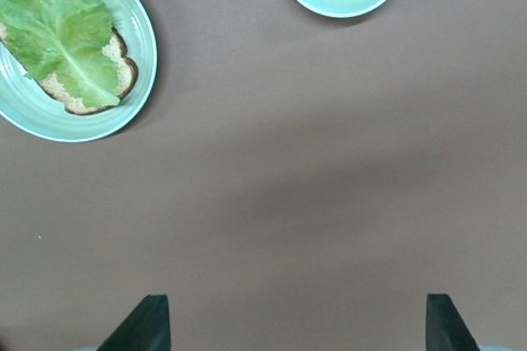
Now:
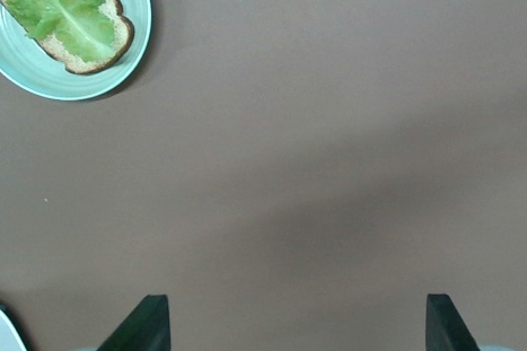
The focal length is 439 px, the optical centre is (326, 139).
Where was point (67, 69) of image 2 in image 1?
[66, 109]
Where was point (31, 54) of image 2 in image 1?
[29, 92]
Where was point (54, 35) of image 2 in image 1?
[55, 75]
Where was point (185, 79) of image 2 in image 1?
[189, 123]
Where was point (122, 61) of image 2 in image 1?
[124, 102]
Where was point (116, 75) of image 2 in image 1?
[117, 117]
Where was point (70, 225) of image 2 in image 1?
[64, 262]
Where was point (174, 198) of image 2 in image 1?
[172, 240]
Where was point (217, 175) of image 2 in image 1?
[217, 219]
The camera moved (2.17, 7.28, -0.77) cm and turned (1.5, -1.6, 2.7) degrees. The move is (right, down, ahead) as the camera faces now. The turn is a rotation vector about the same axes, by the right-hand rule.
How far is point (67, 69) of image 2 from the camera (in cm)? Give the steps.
Same point in image 1: (66, 109)
Lens distortion: small
Without the rotation = (66, 109) rotated by (-1.5, 1.6, -2.7) degrees = (82, 133)
Disparity in y = 133 − 69 = 64 px
Pixels from centre = 133 − 139 = -6 px
Depth = (focal length × move down − pixels from centre × move ahead) / disparity = (439 × 7.28 − (-6) × (-0.77)) / 64 = (3195.92 − 4.62) / 64 = 3191.3 / 64 = 49.9 cm
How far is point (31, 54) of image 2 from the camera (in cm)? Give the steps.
Same point in image 1: (29, 92)
Lens distortion: small
Without the rotation = (29, 92) rotated by (-1.5, 1.6, -2.7) degrees = (46, 118)
Disparity in y = 118 − 54 = 64 px
Pixels from centre = 118 − 139 = -21 px
Depth = (focal length × move down − pixels from centre × move ahead) / disparity = (439 × 7.28 − (-21) × (-0.77)) / 64 = (3195.92 − 16.17) / 64 = 3179.75 / 64 = 49.7 cm
